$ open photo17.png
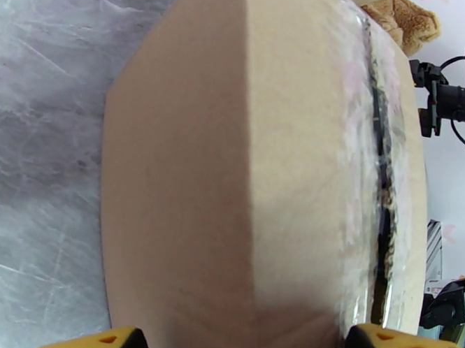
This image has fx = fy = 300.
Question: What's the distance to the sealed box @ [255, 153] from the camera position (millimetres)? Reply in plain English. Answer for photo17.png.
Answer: Maybe 67 millimeters.

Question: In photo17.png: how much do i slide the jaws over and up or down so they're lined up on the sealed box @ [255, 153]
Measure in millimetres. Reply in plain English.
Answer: Move 1 millimeter to the left and 62 millimeters up to align with the sealed box @ [255, 153].

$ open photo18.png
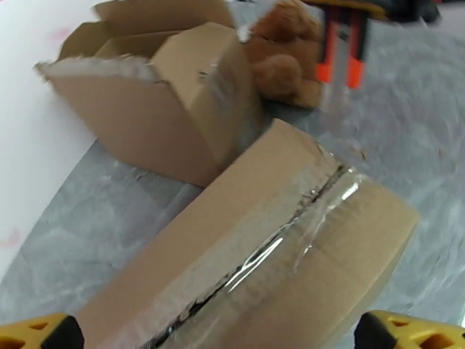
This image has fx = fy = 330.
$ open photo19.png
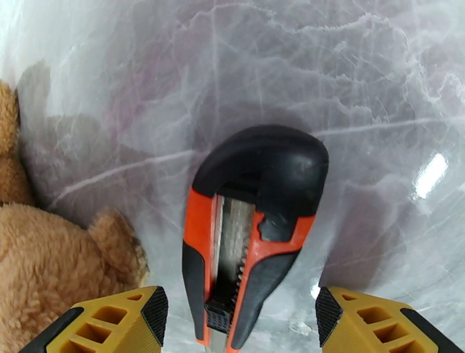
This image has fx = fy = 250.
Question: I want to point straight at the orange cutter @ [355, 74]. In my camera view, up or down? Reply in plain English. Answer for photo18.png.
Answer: Shift up.

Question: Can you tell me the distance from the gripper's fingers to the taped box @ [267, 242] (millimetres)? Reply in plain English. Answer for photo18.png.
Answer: approx 110 millimeters

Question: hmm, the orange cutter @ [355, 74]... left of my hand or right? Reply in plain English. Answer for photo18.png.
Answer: My answer: right.

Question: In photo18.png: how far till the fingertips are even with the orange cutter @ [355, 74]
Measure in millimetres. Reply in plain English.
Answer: 137 millimeters forward.

